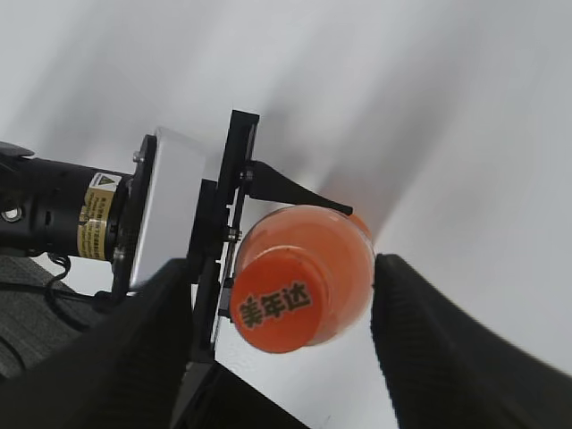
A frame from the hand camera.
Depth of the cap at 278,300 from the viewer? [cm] 13.0 cm
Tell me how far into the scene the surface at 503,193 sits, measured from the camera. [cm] 33.8 cm
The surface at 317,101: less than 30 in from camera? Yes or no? yes
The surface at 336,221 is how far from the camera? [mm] 187 mm
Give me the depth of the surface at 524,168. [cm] 33.5 cm
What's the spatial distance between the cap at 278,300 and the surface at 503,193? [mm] 269 mm
